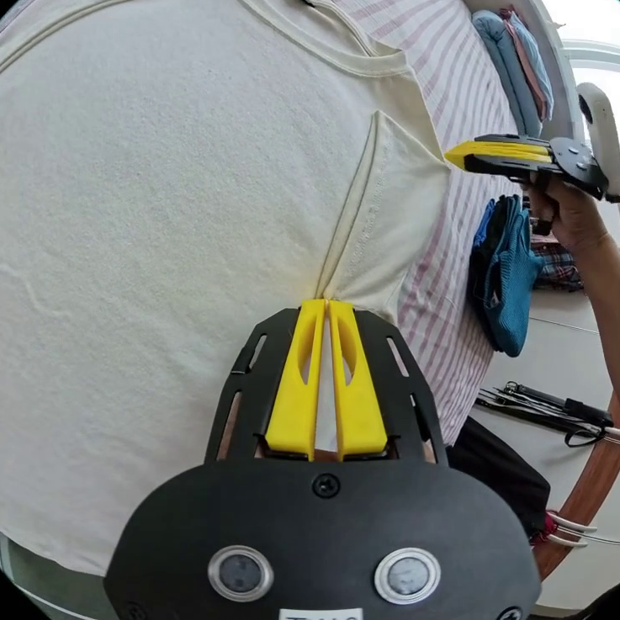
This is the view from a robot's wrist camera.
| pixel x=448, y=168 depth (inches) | 9.6 |
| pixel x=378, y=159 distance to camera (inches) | 7.5 |
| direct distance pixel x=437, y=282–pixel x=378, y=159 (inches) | 7.4 |
